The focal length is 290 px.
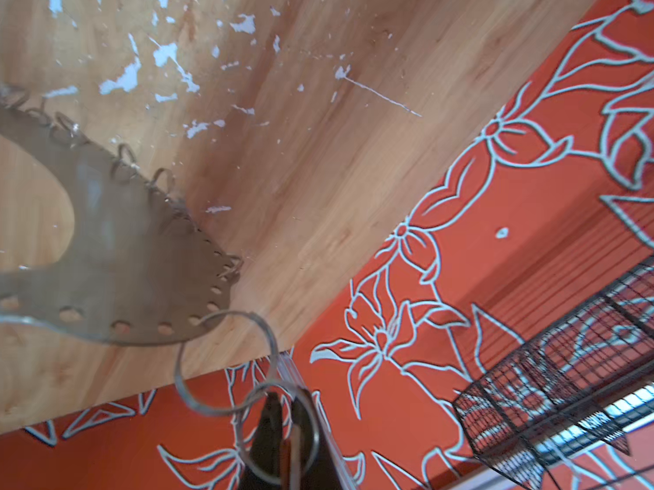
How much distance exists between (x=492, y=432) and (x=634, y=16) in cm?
62.5

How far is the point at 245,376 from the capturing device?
74.3 cm

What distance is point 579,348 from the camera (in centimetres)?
48.7

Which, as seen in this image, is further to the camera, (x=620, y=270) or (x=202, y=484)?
(x=202, y=484)

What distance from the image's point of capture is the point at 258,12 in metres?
0.203

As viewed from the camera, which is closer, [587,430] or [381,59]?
[381,59]

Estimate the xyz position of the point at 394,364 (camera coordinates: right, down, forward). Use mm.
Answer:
(139, 240, 664)

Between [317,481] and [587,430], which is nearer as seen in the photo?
[317,481]

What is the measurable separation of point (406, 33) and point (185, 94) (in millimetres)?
224

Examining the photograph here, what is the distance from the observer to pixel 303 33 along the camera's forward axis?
0.234 meters

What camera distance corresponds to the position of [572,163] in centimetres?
51.3

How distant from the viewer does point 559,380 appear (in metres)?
0.495

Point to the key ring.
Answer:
(182,386)

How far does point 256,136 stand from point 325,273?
0.344 m

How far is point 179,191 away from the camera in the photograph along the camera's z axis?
25.7 cm

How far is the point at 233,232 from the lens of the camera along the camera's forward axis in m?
0.340

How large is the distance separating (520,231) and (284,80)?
0.478 meters

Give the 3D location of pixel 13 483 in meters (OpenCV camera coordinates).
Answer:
(-0.449, 0.320, 0.370)
